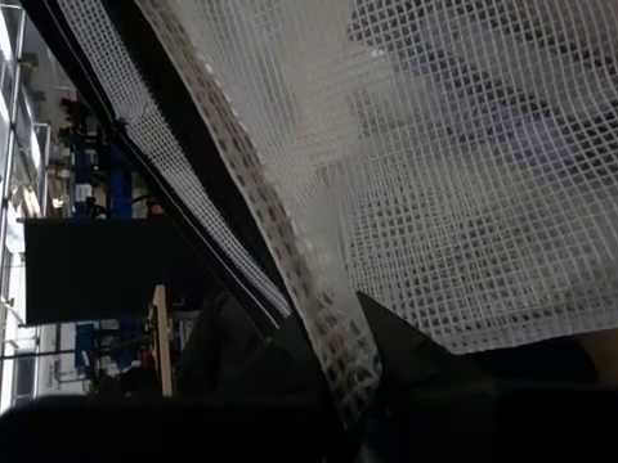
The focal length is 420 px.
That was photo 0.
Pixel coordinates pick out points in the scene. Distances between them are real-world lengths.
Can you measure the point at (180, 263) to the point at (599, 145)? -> 361.2 centimeters
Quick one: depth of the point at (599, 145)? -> 16.4 centimeters
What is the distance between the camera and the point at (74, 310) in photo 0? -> 317.9 centimeters
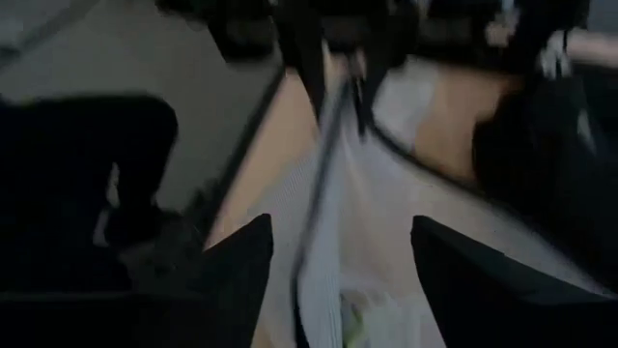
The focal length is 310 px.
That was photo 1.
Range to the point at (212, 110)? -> 146.6 centimeters
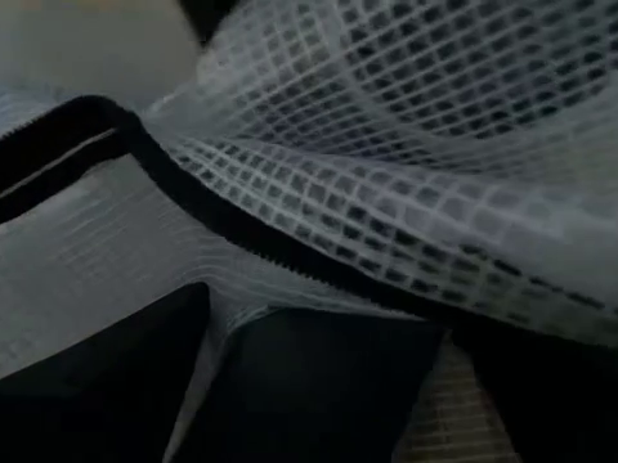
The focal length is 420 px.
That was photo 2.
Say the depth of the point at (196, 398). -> 10.1 centimeters
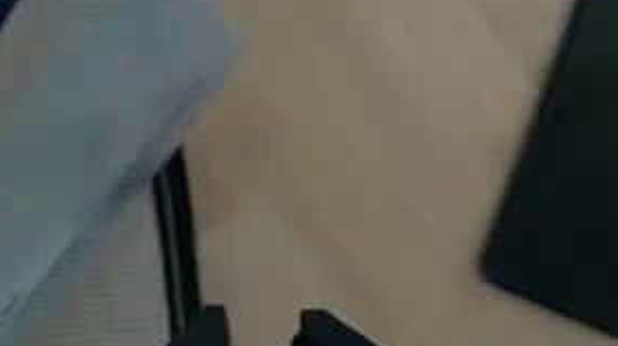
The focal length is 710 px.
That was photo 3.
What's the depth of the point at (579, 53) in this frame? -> 34.5 centimeters
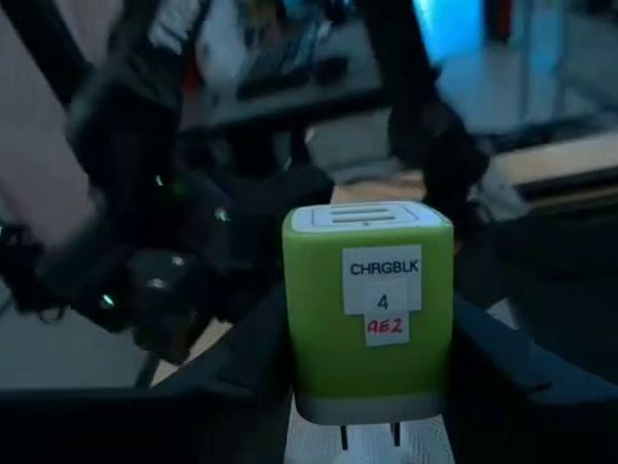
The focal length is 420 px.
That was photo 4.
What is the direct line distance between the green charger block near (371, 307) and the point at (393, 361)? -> 1.2 centimeters
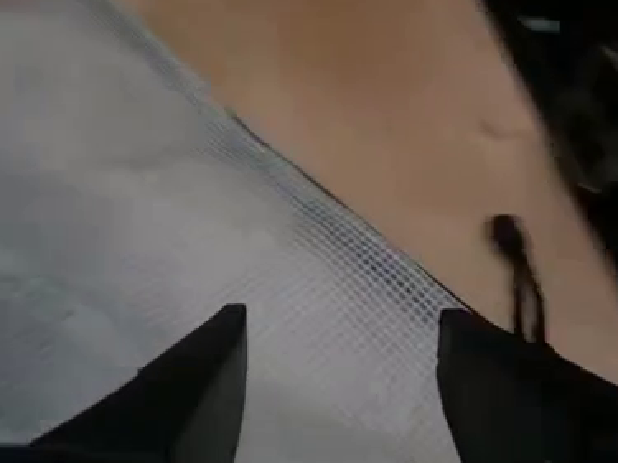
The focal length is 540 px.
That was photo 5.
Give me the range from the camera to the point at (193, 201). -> 21.7 centimeters
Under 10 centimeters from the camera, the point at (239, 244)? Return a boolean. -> false
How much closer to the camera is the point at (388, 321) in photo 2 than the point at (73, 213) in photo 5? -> 11.3 centimeters
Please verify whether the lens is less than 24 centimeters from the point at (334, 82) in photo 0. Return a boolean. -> true
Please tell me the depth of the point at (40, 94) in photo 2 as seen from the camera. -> 15.0 centimeters
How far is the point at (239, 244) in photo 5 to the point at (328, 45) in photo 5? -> 15.0 centimeters
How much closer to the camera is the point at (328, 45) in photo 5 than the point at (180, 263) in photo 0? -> 324.9 centimeters
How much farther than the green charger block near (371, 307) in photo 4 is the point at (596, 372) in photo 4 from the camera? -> 21.4 centimeters
